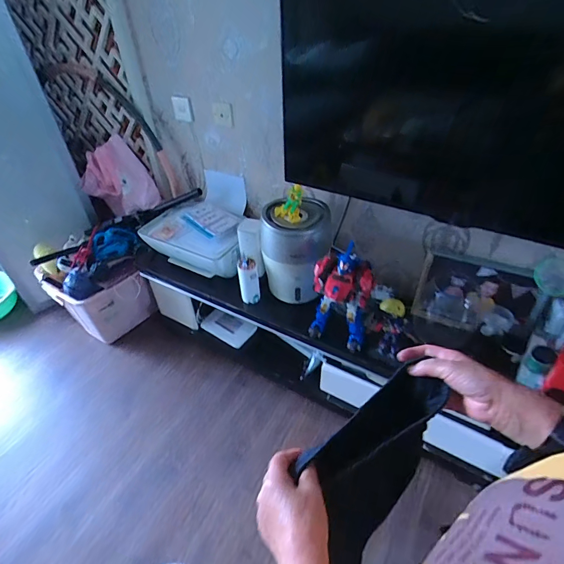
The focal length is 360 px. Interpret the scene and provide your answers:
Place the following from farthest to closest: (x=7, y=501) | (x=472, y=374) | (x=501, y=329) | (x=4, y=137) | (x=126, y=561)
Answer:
(x=4, y=137) > (x=7, y=501) > (x=126, y=561) > (x=501, y=329) > (x=472, y=374)

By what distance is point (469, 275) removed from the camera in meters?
1.045

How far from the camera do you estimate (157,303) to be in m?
1.635

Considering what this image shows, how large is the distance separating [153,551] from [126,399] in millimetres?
560

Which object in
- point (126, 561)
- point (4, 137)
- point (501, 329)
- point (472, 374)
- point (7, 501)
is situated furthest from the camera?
point (4, 137)

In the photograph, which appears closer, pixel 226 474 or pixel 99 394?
pixel 226 474

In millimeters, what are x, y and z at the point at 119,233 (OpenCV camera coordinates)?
(-705, -213, 1572)

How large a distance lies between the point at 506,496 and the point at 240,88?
1205mm

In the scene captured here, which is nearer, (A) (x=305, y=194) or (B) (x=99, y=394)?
(A) (x=305, y=194)

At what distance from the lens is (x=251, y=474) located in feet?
4.201

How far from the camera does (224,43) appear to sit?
1.127 meters

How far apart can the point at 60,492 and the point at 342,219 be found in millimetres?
1325

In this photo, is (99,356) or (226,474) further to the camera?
(99,356)

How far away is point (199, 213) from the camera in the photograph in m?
1.381

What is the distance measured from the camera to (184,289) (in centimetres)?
137.8

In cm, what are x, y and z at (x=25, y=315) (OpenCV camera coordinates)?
(-135.5, 17.9, 190.8)

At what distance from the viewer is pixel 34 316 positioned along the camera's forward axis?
192.6 centimetres

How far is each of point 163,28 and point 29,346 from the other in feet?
5.517

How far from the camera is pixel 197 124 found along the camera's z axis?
1339mm

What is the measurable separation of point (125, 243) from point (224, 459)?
0.982 metres

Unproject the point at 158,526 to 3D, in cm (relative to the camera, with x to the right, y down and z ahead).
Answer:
(-39.4, 77.8, 115.2)

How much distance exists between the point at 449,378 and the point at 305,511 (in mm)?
220

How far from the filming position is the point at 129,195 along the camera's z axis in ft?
5.454
